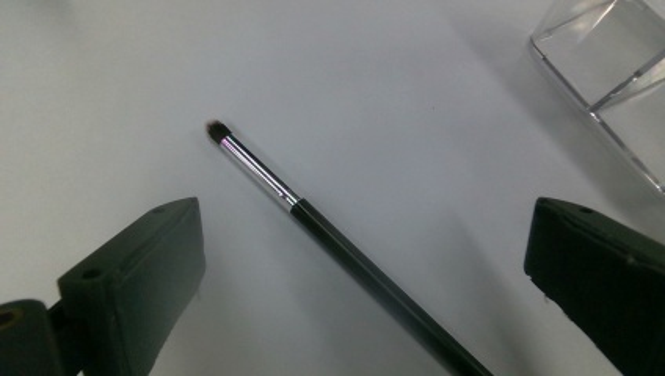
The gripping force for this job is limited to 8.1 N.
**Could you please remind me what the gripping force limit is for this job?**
The gripping force limit for this job is 8.1 N.

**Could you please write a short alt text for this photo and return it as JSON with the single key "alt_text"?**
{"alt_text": "A slim brush with a black handle lying on a pale surface between two dark gripper fingers"}

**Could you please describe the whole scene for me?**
A thin brush with a black handle, a shiny metal collar and a small dark tip lies diagonally on a pale, plain surface. Dark gripper fingers come in from the left and right edges. Part of a clear, divided container is visible in the top right corner.

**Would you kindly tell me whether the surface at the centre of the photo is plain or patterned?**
The surface is plain, with no printed pattern, just some soft shadows.

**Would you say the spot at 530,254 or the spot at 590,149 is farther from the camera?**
That would be the spot at 590,149.

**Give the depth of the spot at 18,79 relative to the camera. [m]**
Roughly 0.161 meters from the viewpoint.

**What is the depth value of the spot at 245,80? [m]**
About 0.152 meters.

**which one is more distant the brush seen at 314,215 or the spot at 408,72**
The spot at 408,72 is further.

